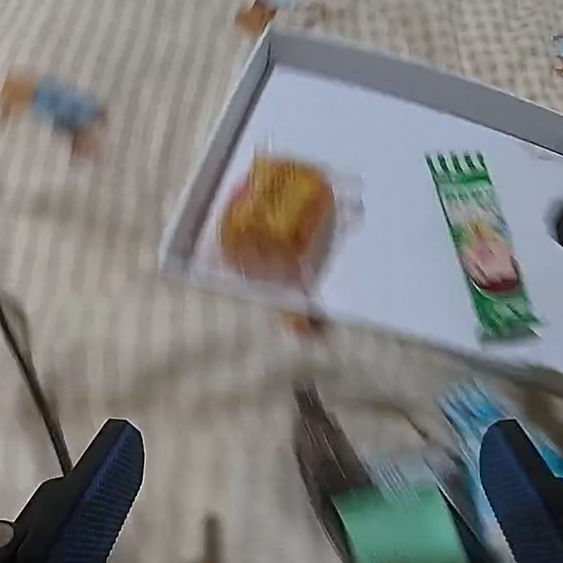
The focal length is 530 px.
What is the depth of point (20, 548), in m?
0.067
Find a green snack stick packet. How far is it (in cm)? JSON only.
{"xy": [463, 184], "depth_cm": 32.7}
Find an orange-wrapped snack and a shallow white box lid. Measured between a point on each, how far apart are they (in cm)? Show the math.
Orange-wrapped snack: pixel (278, 219), depth ≈ 26.1 cm
Shallow white box lid: pixel (354, 110), depth ≈ 34.7 cm
Difference in the image plane ≈ 10.0 cm
Depth difference = 34.7 − 26.1 = 8.6 cm
Straight-line distance = √(difference in the image plane² + depth difference²) = √(10.0² + 8.6²) = 13.2 cm
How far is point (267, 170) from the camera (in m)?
0.276
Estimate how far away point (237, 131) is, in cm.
33.0
